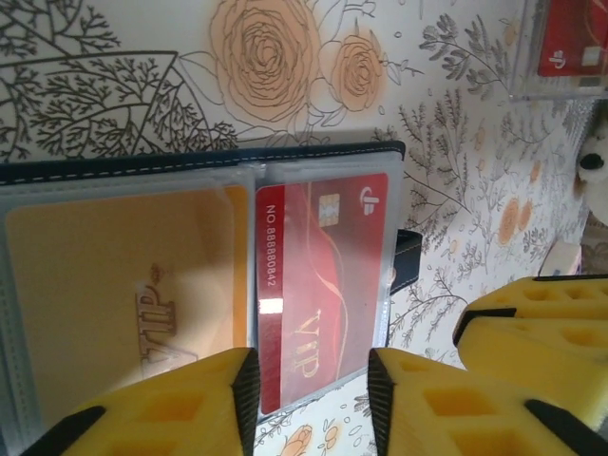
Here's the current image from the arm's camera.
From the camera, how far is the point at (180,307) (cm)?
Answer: Approx. 9.8 cm.
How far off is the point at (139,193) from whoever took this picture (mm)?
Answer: Approx. 86 mm.
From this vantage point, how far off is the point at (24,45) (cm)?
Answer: Approx. 7.1 cm.
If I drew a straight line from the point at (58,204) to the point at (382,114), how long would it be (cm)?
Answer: Approx. 12.0 cm.
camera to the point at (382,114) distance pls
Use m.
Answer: Approx. 0.152 m.
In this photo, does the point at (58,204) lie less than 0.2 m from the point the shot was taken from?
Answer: Yep.
